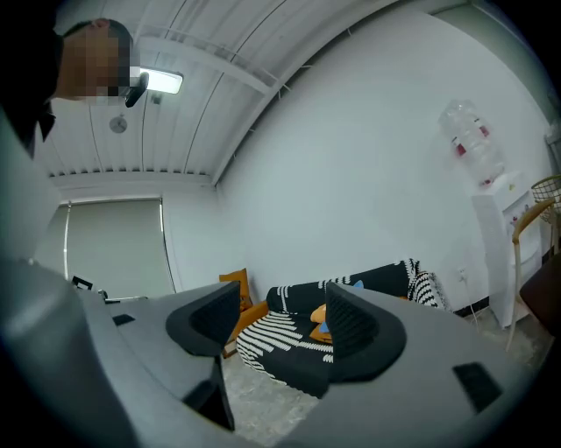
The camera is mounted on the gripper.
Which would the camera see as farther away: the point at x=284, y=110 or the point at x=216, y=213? point at x=216, y=213
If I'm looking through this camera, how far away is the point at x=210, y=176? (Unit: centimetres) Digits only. 243
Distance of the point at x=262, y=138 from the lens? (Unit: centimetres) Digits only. 159
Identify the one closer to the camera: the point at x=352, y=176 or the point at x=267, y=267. point at x=352, y=176
